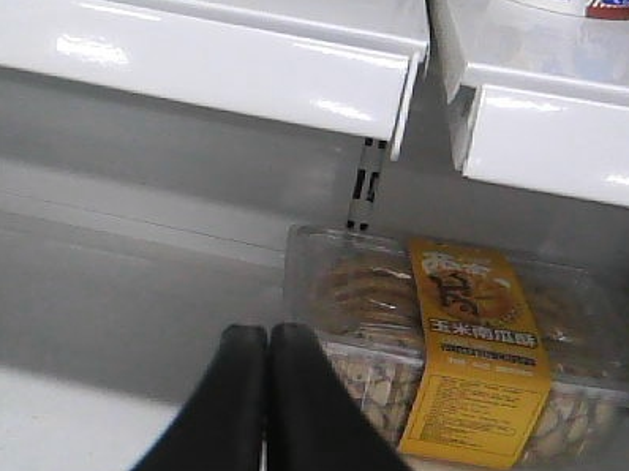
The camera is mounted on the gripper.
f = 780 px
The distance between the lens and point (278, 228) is 693 mm.
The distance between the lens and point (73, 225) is 713 mm.
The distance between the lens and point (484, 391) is 472 mm.
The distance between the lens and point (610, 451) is 557 mm.
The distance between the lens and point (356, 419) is 91 mm.
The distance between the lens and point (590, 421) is 497 mm.
